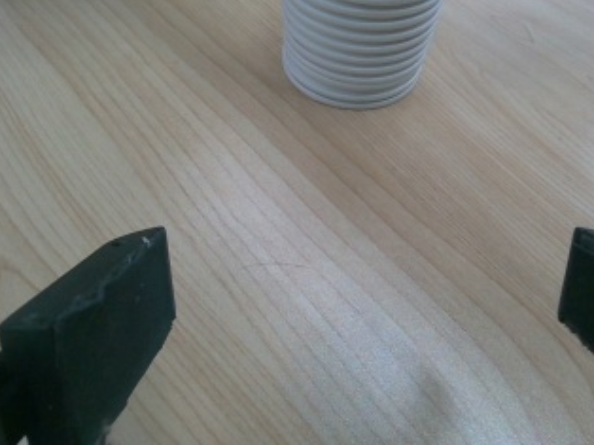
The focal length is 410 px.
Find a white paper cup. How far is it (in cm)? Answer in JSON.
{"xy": [358, 33], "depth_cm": 16.6}
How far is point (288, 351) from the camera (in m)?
0.136
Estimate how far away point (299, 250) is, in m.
0.157
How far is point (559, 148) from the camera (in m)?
0.197
